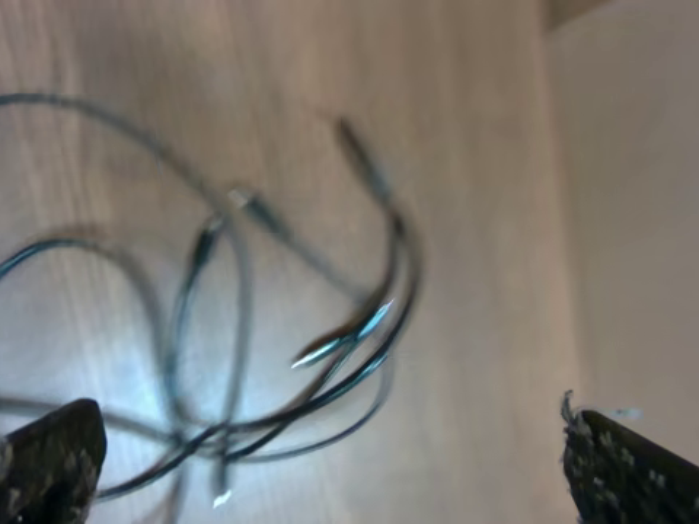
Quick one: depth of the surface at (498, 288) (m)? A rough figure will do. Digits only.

0.41

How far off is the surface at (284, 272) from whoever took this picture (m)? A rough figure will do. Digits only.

0.33

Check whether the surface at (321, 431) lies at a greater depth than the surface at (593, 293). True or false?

False

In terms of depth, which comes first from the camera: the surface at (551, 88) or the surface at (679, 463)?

surface at (679, 463)

